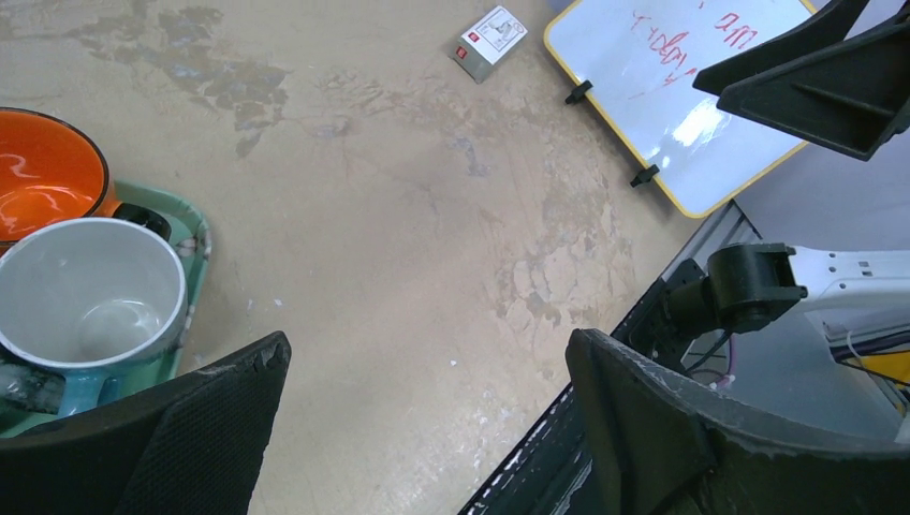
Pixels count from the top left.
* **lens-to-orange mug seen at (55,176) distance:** 31 centimeters.
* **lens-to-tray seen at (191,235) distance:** 36 centimeters.
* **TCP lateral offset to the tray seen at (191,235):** 21 centimeters left.
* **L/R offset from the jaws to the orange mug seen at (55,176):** 27 centimeters left.
